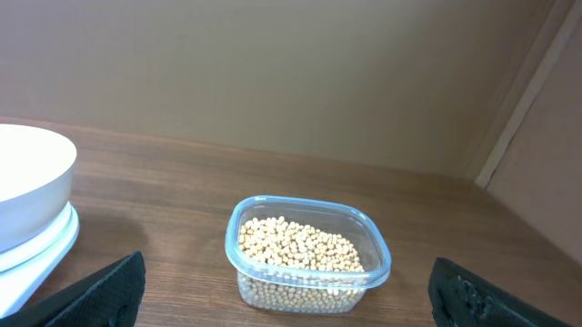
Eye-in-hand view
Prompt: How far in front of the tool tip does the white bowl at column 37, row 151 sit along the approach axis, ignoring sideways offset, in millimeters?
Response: I'd say 225 millimeters.

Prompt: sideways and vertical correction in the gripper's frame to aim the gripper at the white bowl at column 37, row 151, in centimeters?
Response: You'd move 27.8 centimeters left and 5.1 centimeters down.

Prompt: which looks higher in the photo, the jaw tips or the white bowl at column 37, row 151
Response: The white bowl at column 37, row 151 is higher in the photo.

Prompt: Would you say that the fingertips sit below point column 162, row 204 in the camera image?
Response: Yes.

